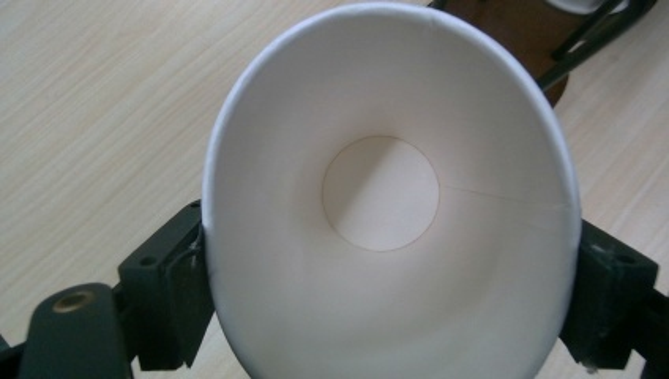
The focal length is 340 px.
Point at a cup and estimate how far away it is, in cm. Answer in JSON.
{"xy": [390, 196], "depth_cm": 14.7}
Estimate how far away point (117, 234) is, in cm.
22.1
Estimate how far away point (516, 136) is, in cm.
8.1
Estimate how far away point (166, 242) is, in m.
0.071
